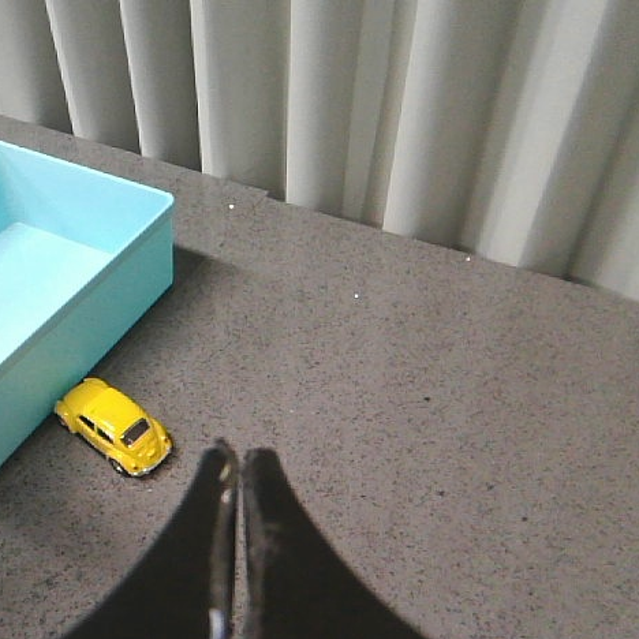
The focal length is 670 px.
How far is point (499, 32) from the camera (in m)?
0.588
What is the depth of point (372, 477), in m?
0.519
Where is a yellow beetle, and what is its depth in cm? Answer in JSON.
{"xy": [93, 410], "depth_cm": 53.1}
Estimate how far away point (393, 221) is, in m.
0.738
